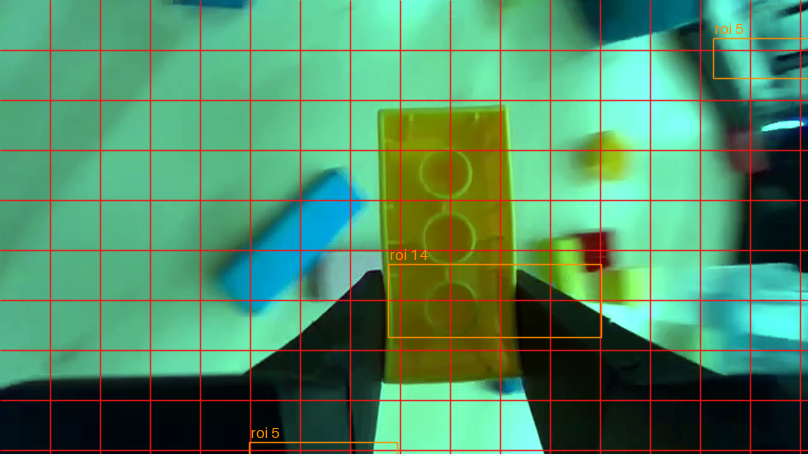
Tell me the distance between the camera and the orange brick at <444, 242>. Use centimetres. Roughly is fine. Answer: roughly 10 cm
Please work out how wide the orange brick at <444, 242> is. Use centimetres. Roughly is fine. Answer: roughly 3 cm
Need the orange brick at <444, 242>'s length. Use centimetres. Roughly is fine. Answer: roughly 6 cm
